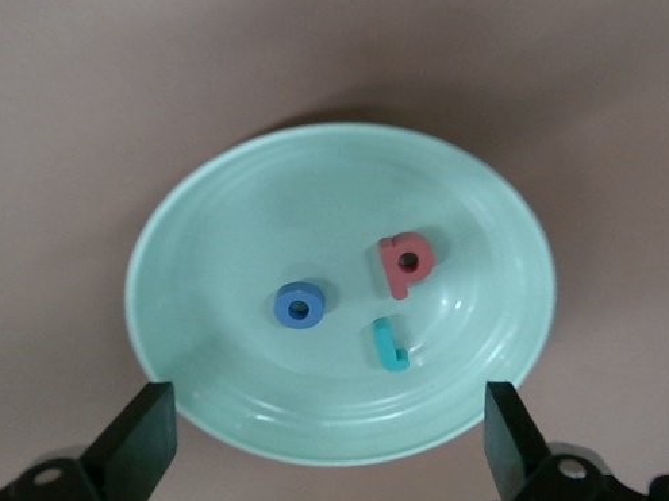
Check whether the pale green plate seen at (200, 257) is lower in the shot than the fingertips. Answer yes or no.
no
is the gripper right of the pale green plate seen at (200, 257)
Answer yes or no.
yes
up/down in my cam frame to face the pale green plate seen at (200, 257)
up
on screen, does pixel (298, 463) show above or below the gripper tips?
below
